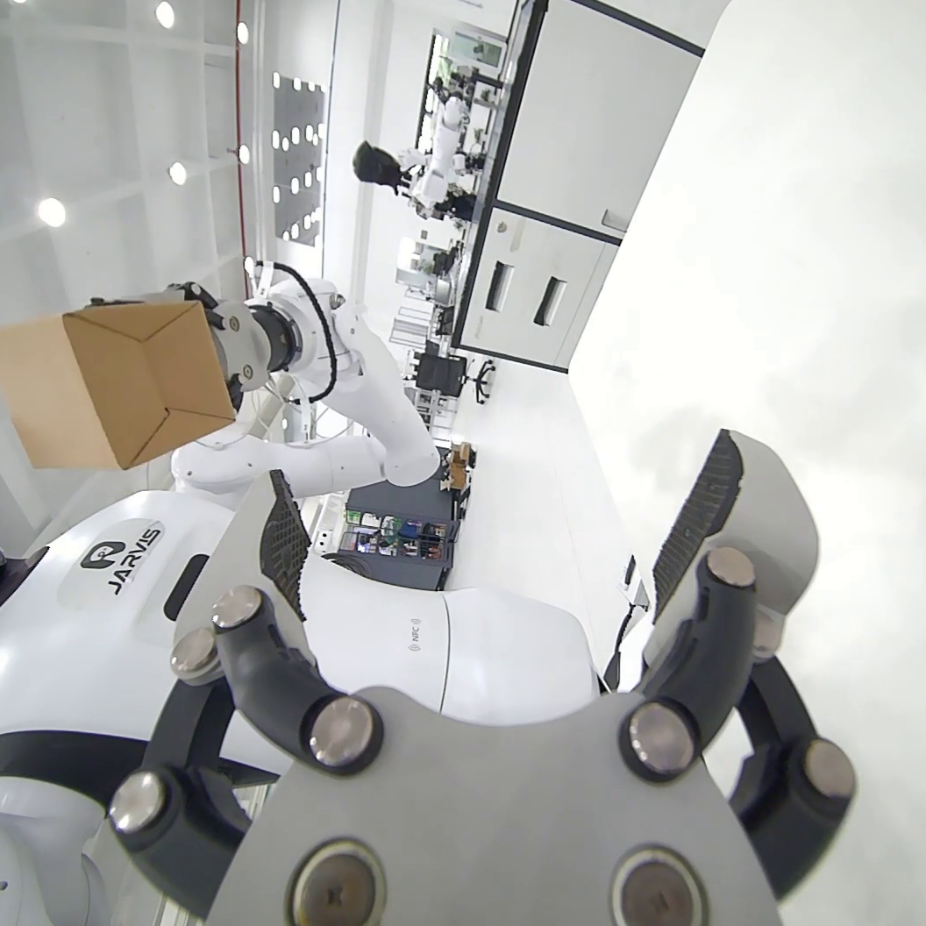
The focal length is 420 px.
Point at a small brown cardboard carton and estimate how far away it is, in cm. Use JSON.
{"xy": [101, 387], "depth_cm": 20.9}
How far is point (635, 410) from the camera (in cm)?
55.8
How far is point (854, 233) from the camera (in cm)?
29.4
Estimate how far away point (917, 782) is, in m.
0.197
